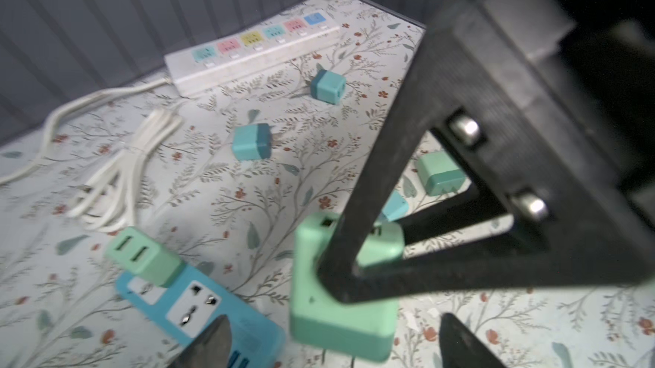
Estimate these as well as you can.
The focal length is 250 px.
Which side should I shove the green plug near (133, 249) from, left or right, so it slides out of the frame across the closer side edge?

Right

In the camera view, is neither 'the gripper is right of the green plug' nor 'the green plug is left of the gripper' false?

Yes

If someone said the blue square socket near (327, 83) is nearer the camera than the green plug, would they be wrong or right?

Wrong

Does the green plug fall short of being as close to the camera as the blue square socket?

No

